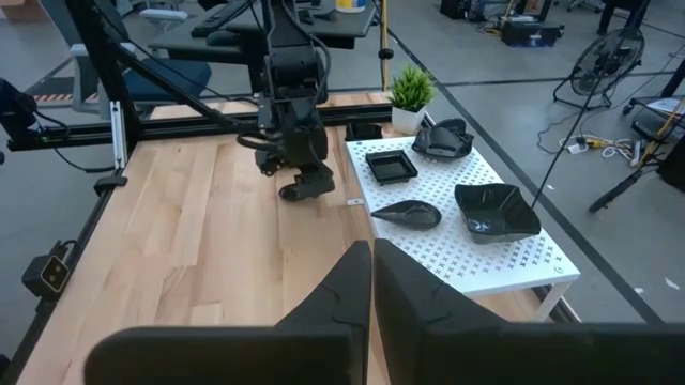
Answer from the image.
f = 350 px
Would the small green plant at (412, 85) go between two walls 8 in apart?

Yes.

